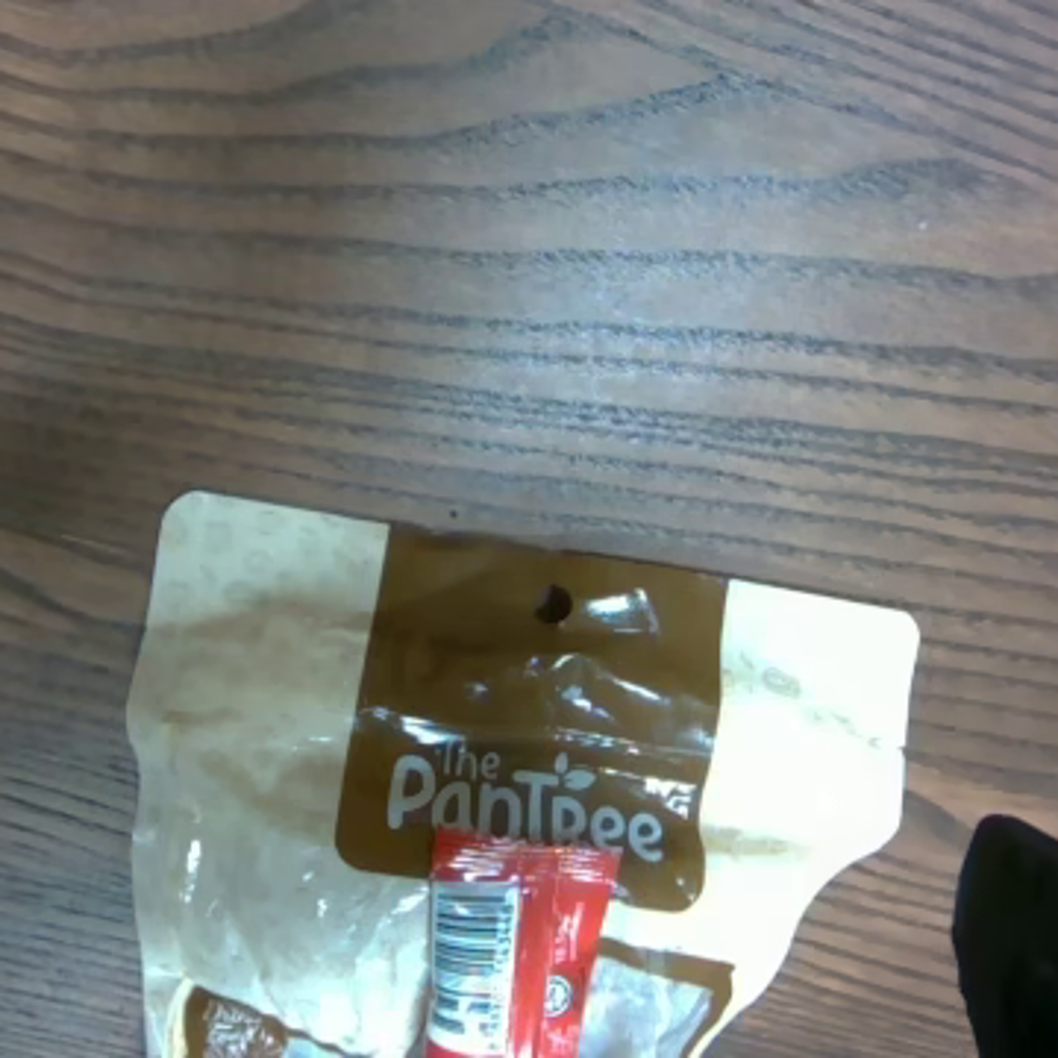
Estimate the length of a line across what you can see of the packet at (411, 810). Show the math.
Real size ≈ 14.1 cm
Opposite edges: (138, 767), (829, 876)
Size in pixels = √((829 - 138)² + (876 - 767)²) = 700 px
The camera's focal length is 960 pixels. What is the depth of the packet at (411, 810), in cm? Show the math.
Depth = focal length · real size / size in pixels = 960 · 14.1 / 700 = 19.3 cm
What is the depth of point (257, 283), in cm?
18.0
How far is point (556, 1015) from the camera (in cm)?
17.6
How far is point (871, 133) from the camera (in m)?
0.181
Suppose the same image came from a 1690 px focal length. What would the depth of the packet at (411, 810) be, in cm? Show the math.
Depth = focal length · real size / size in pixels = 1690 · 14.1 / 700 = 34.0 cm
